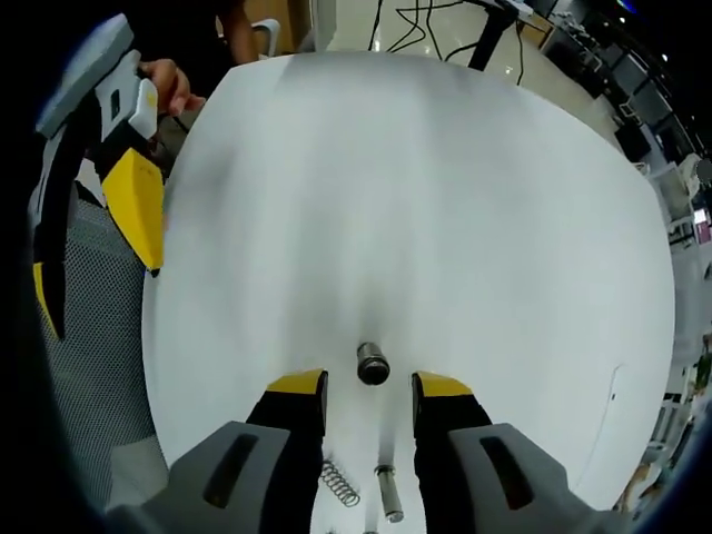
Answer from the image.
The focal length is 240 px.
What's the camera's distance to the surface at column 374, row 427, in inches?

5.9

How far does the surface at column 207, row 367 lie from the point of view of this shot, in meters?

0.150

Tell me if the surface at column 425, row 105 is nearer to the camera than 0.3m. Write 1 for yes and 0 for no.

1

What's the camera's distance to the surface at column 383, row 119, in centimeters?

19.8

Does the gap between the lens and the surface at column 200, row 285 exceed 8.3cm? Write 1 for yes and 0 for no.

1

